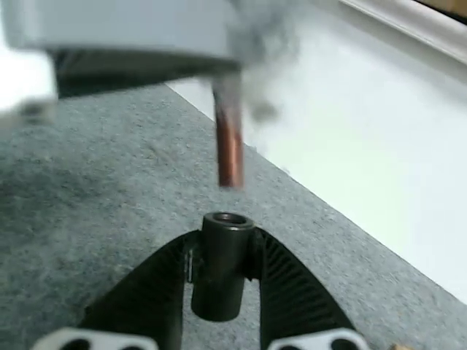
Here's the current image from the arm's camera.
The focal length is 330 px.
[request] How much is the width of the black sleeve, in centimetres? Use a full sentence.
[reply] A gripper closing on the black sleeve needs an opening of about 2.1 cm.
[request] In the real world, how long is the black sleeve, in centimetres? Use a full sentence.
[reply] Measured end to end, the black sleeve is approximately 3.9 cm.
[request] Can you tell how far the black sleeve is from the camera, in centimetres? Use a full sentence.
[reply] In this image, the depth of the black sleeve is roughly 11.5 cm.
